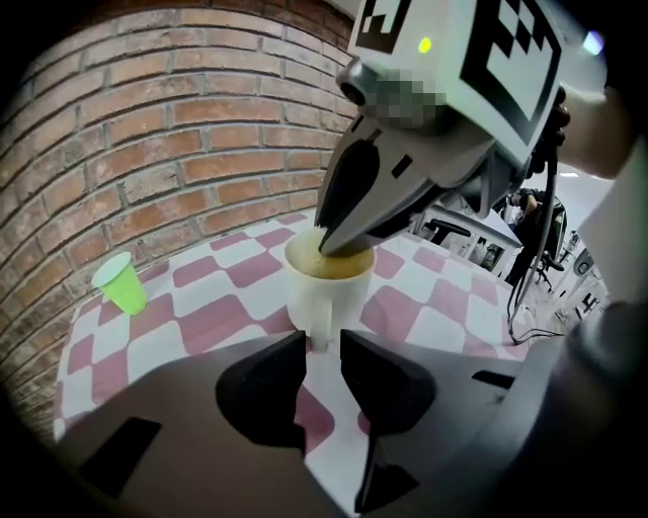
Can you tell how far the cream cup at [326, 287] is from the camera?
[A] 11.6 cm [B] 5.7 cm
A

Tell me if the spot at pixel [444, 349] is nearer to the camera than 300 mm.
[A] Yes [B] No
A

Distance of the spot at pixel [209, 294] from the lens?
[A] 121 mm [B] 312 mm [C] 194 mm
C

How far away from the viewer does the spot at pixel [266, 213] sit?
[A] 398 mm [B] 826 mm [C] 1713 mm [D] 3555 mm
A

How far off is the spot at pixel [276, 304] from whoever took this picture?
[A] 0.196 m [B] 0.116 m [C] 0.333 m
A

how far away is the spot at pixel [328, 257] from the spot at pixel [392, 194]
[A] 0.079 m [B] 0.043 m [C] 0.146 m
A

